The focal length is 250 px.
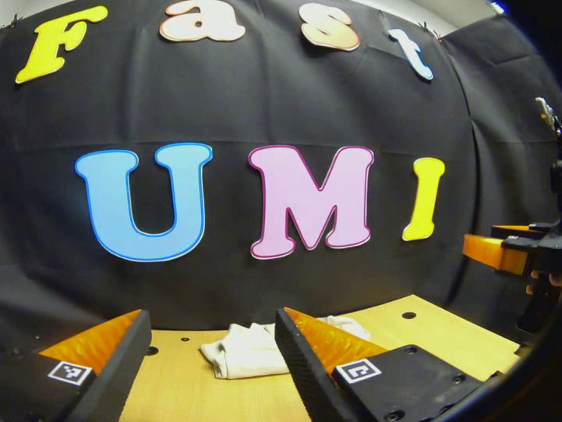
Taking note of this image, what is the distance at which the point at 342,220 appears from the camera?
2.150 feet

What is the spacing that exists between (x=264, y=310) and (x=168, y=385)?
1.197 feet

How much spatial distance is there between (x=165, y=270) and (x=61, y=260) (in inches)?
12.31

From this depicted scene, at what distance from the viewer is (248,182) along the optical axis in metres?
0.573

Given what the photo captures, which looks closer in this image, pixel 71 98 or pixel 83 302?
pixel 71 98

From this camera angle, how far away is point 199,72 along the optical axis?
0.494 meters

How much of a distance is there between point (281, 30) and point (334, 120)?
1.080 ft

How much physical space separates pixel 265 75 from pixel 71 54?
1.838 ft

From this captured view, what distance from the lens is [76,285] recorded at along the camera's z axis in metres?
0.500

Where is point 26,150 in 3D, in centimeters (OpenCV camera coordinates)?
(-65.3, -18.6, 37.8)

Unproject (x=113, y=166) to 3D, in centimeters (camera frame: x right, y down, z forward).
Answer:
(-37.8, -11.7, 46.7)

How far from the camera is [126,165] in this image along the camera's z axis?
0.477 meters

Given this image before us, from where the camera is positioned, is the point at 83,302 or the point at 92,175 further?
the point at 83,302

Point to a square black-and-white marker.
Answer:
[70, 373]

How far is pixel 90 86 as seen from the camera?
41.2 centimetres

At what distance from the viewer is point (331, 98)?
1.953 feet

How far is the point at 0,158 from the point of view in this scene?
1.133 feet
